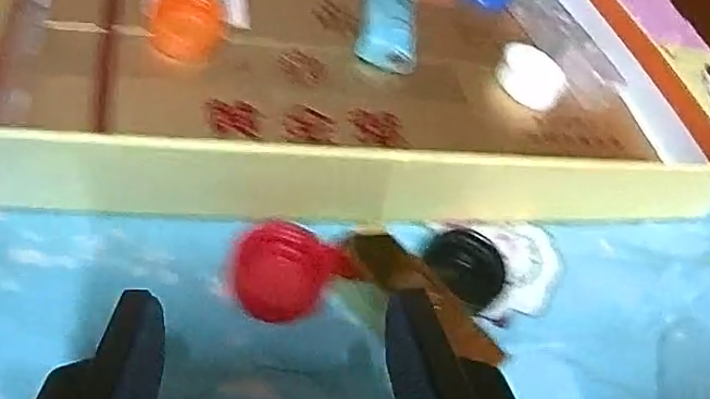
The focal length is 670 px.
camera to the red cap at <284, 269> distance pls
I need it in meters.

The camera is 0.187 m from the red cap at <284, 269>.

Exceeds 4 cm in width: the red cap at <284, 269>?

No

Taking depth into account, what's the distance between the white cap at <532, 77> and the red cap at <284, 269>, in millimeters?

Around 157 mm.

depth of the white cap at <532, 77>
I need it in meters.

That's 0.279 m.

